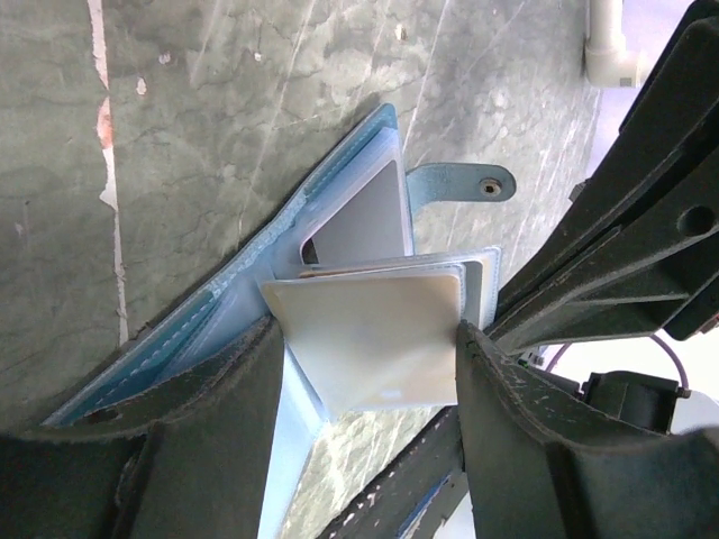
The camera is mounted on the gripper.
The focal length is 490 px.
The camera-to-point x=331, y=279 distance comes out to 13.0 centimetres.
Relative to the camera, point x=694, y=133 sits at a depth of 13.2 centimetres.
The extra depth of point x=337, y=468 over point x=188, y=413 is 15.3 centimetres.
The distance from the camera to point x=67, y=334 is 11.2 centimetres.
